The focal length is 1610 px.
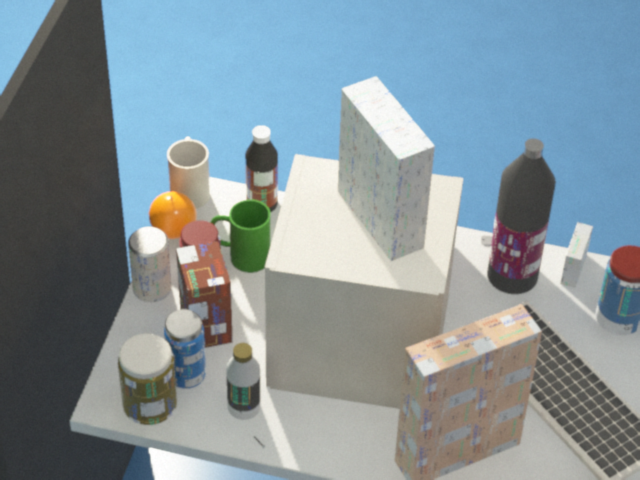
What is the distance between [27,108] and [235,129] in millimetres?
1781

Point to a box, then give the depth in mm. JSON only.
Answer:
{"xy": [466, 394], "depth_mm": 2342}

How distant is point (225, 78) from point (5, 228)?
1945 millimetres

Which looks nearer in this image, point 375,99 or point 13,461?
point 375,99

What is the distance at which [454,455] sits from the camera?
2.452 m

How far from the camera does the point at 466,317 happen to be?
106.10 inches

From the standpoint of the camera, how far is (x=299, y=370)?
2538mm

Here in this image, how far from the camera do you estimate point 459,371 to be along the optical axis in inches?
90.11

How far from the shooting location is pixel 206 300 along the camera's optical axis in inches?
100.45

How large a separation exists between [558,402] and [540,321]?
166mm

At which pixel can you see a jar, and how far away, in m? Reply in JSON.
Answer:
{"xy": [147, 379], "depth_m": 2.447}

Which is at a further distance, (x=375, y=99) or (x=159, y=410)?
(x=159, y=410)

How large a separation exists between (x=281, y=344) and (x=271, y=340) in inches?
0.67

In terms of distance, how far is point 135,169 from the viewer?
13.403ft

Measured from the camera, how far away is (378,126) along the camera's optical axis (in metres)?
2.273

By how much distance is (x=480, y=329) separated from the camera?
2.315 m

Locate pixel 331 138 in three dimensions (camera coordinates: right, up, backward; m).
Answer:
(0.030, 0.263, -4.176)

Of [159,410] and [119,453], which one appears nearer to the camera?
[159,410]

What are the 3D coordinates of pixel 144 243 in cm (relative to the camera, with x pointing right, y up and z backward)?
(-28.6, -0.6, -262.7)
